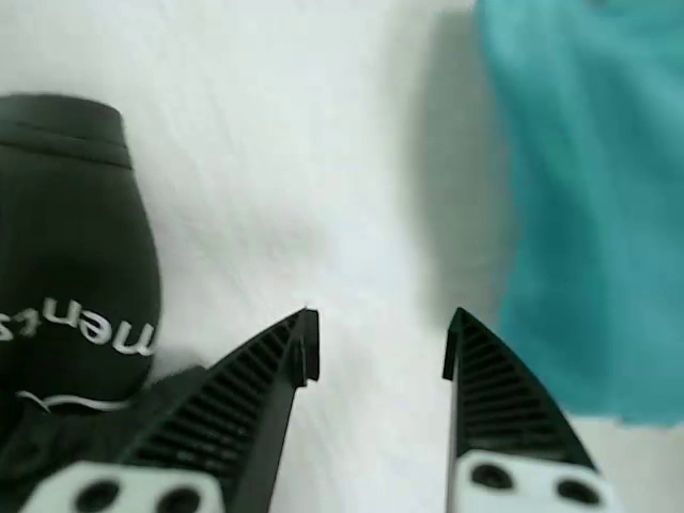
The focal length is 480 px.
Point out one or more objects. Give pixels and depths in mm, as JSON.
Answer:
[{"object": "black shirt", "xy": [64, 214], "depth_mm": 150}]

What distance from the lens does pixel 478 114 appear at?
16.1 cm

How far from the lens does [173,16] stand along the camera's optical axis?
16.1cm

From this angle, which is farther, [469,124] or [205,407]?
[469,124]

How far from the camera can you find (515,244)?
17.2cm

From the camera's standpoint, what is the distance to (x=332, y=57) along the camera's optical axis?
0.525 ft

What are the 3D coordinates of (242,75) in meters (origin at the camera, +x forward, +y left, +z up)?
(0.164, 0.034, 0.062)

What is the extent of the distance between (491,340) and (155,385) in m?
0.138

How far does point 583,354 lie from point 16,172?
186 millimetres

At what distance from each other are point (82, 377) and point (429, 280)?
13.6cm

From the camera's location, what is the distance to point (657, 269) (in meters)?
0.158

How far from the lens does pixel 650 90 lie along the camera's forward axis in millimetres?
149

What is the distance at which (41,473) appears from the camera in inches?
7.29

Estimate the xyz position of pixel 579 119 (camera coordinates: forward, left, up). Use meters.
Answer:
(0.154, -0.076, 0.044)

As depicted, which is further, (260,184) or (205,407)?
(260,184)

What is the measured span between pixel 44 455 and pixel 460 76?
0.206m

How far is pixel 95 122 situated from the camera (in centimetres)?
14.7

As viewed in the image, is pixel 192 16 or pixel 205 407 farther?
pixel 192 16
